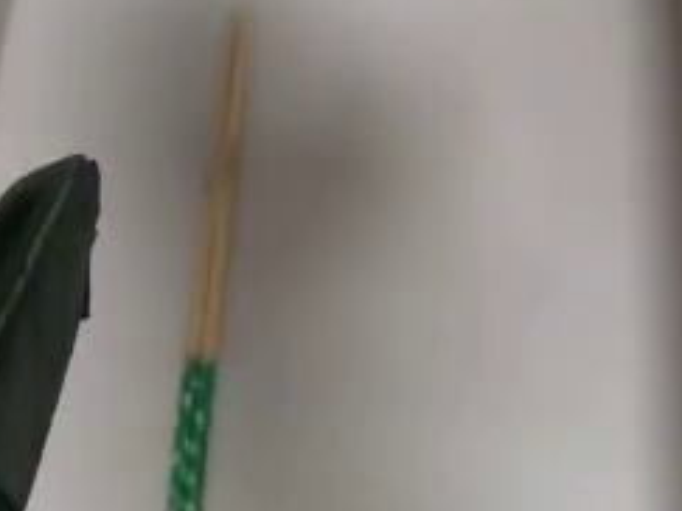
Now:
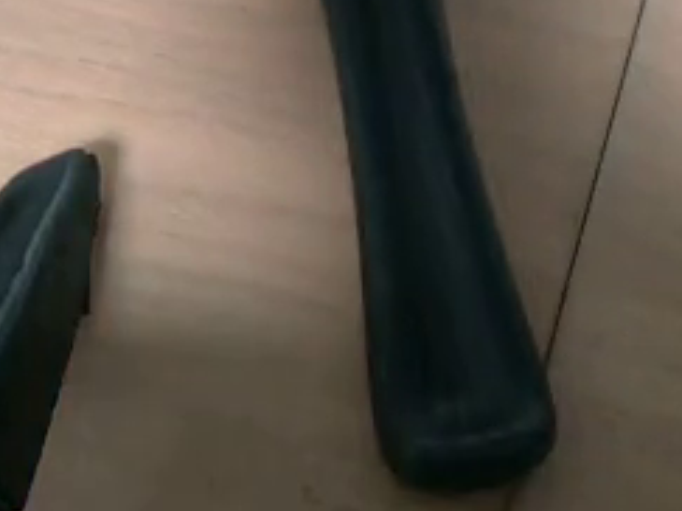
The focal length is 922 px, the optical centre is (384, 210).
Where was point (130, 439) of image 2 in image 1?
out of view
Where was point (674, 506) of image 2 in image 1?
out of view
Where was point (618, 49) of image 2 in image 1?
out of view
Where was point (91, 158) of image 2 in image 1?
on the gripper
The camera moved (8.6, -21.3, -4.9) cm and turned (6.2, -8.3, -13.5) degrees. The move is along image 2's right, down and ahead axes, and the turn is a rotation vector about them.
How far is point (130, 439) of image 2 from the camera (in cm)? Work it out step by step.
Match in image 1: out of view, so can't triangulate
Estimated depth ≈ 12.4 cm
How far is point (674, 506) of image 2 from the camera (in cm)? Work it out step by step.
Match in image 1: out of view, so can't triangulate
Estimated depth ≈ 12.1 cm
